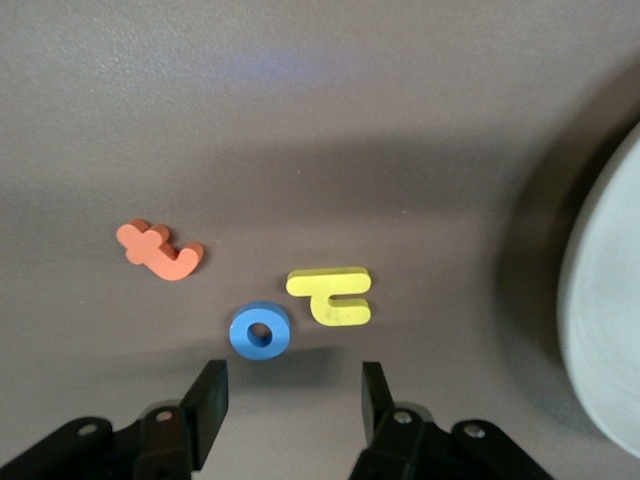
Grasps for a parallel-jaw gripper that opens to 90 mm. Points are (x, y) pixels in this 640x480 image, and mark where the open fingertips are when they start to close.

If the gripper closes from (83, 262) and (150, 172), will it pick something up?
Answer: No

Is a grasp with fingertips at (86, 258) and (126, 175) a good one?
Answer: No

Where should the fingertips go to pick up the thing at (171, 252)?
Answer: [[140, 286], [182, 206]]

